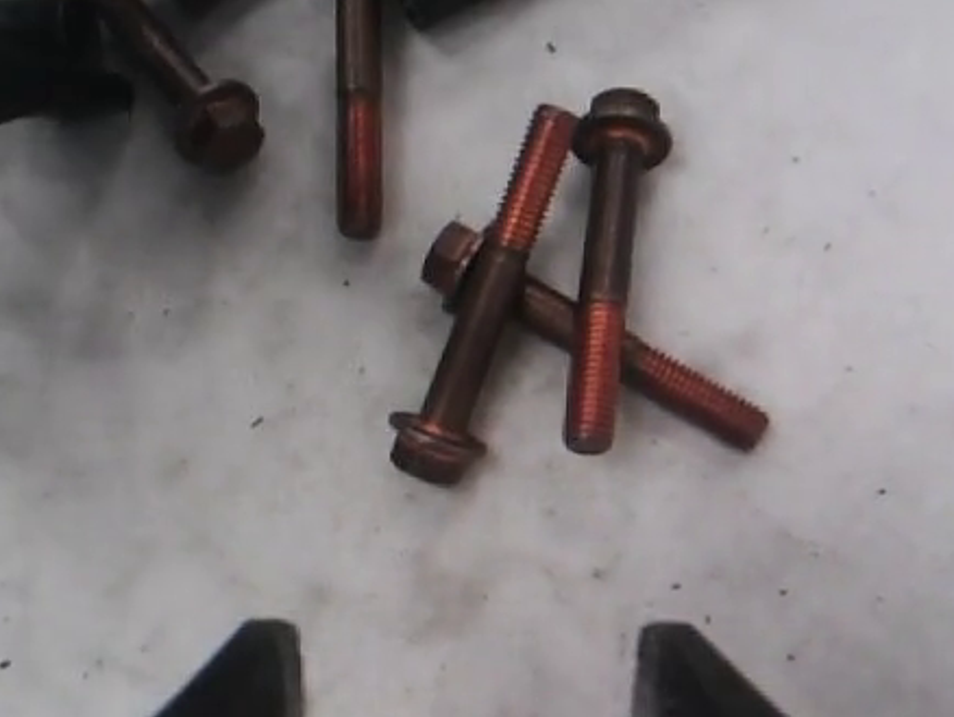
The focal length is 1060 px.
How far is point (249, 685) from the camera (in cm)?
9.7
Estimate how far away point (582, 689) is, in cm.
20.5
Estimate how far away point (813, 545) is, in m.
0.21
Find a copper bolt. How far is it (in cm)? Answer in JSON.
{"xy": [619, 140], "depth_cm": 21.2}
